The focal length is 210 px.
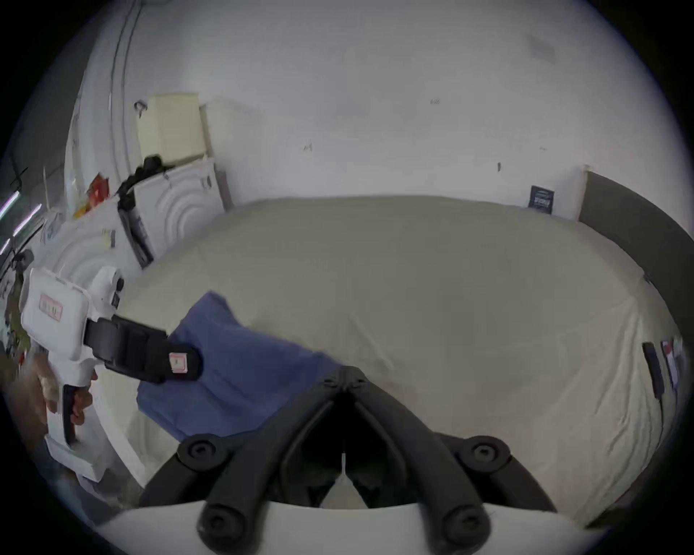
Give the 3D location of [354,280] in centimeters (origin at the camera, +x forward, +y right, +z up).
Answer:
(36.9, 1.3, -0.4)

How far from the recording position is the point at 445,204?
2.502 feet

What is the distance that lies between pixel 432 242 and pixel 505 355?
318 mm

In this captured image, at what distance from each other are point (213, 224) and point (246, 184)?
0.42m

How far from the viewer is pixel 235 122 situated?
87.3 cm

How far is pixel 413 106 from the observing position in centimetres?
69.0

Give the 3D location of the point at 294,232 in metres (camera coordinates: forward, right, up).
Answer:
(0.599, -0.160, 0.139)

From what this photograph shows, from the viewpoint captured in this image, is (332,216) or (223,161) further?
(223,161)

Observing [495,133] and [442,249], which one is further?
[495,133]

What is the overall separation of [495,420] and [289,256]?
48.2cm

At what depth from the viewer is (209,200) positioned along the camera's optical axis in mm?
975

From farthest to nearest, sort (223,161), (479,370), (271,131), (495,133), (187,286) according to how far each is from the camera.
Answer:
(223,161), (271,131), (495,133), (187,286), (479,370)

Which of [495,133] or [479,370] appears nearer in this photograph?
[479,370]

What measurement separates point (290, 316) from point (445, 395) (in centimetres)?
24.2

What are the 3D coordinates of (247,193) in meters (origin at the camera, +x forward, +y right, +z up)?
(1.146, -0.643, 0.543)

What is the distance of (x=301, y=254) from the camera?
0.47 meters

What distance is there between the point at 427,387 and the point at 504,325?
0.16 m

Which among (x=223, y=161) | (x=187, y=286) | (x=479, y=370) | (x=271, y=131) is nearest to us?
(x=479, y=370)

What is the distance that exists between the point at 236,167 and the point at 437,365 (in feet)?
4.62

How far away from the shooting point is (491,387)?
0.576 ft

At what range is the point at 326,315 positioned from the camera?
30.4cm

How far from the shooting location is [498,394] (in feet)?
0.55

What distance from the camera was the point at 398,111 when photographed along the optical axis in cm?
72.1
